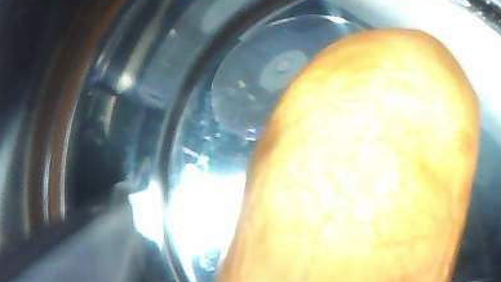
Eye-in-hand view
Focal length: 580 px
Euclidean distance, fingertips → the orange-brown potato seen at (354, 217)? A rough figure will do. 2 centimetres.
